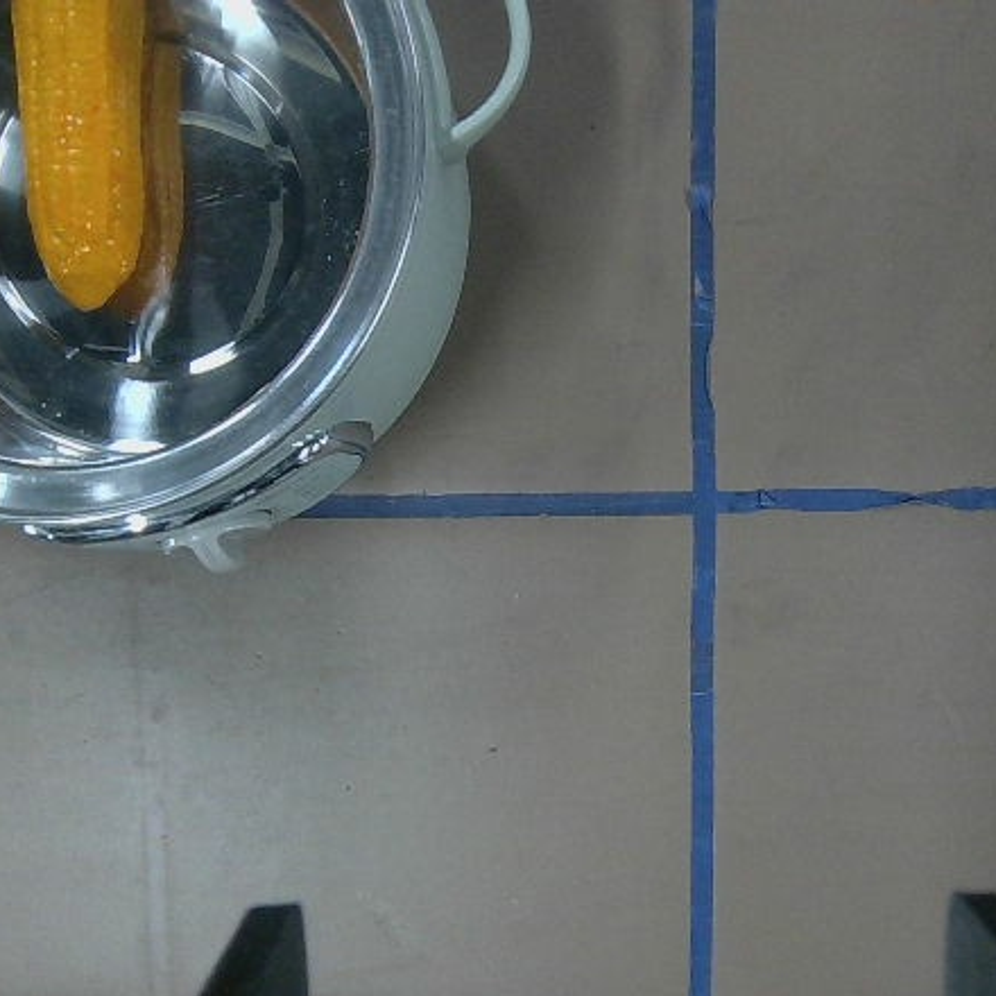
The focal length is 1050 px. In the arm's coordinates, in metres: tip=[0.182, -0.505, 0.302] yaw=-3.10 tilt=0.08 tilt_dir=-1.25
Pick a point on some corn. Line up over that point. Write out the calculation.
Corn: at (75, 46)
Going straight down, the gripper lands at: (587, 665)
Gap right in the image ≈ -0.175 m
Gap up in the image ≈ 0.229 m
Image right, in the arm's axes = (cos(yaw), sin(yaw)) = (cos(-3.10), sin(-3.10)) = (-0.999, -0.042)
Image up, in the arm's axes = (-sin(yaw), cos(yaw)) = (0.042, -0.999)
Move = gap right × image right + gap up × image up = -0.175 × (-0.999, -0.042) + 0.229 × (0.042, -0.999) = (0.184, -0.221) m
Goal = tip + move = (0.182, -0.505) + (0.184, -0.221) = (0.366, -0.726) m
Distance to move = √(0.184² + (-0.221)²) = 0.288 m
Already lined up (within 0.02 m)? 0.288 ≥ 0.02, so no
